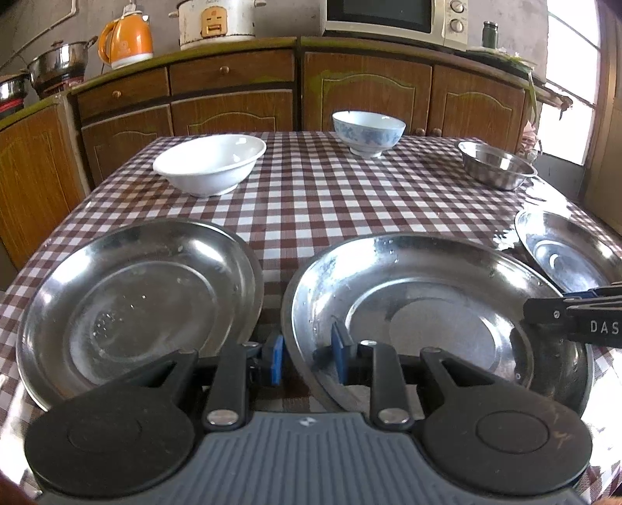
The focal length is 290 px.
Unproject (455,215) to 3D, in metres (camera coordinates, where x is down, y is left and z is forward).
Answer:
(-0.061, -0.179, 0.324)

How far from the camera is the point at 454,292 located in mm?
207

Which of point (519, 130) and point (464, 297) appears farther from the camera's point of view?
point (519, 130)

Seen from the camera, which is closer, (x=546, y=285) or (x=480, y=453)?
(x=480, y=453)

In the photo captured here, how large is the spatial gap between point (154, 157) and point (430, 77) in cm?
75.2

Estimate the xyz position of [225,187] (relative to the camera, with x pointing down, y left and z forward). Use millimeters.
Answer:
(-95, 104, 338)

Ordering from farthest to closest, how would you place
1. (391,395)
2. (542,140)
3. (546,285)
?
(542,140) → (546,285) → (391,395)

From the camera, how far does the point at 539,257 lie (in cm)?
25.7

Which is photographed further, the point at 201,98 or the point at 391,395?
the point at 201,98

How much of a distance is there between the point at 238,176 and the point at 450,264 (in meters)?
0.251

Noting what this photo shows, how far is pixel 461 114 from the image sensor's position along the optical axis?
0.716 m

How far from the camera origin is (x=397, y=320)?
18.9 cm

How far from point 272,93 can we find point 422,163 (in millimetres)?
484

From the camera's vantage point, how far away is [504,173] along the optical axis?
0.380m

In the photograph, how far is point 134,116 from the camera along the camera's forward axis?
0.688 metres

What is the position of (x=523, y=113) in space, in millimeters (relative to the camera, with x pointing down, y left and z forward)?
(-516, -727, 686)

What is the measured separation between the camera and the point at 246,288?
203 millimetres

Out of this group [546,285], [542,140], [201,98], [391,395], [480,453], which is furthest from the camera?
[542,140]

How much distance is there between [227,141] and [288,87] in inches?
17.32

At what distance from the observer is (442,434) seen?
0.163ft

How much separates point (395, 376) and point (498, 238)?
11.42 inches

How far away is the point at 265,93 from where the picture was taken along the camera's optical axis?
0.701m

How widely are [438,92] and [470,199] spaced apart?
53.6 cm
